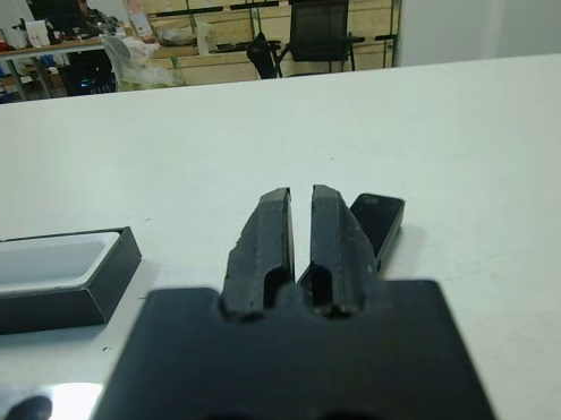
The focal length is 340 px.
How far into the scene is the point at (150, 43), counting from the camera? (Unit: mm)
2474 millimetres
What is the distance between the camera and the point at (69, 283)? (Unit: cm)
14.5 centimetres
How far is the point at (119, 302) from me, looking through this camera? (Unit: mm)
161 millimetres
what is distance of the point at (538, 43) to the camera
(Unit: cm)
205.7 centimetres
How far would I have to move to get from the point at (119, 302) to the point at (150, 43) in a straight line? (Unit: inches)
108.7 inches
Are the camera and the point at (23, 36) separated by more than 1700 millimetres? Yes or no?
yes
